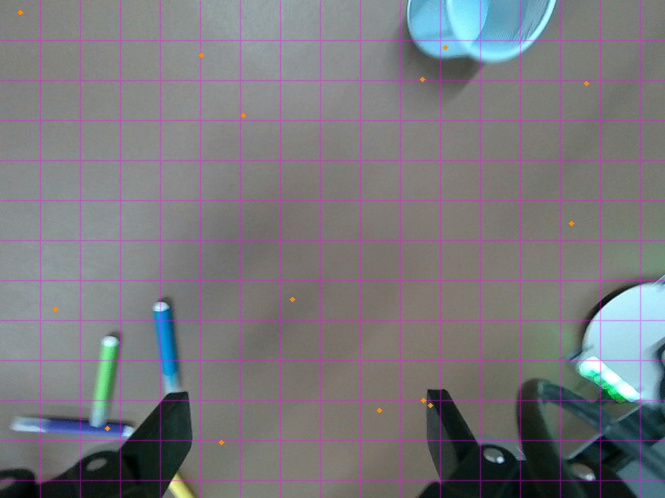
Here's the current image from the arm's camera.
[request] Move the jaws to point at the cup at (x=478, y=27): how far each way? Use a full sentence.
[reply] The horizontal and vertical correction to target the cup at (x=478, y=27) is 15.3 cm right and 25.0 cm up.
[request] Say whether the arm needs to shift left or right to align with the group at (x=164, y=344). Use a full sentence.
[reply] Compared with the jaws, the group at (x=164, y=344) is off to the left.
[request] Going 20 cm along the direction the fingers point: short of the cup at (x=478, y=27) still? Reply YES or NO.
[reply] YES
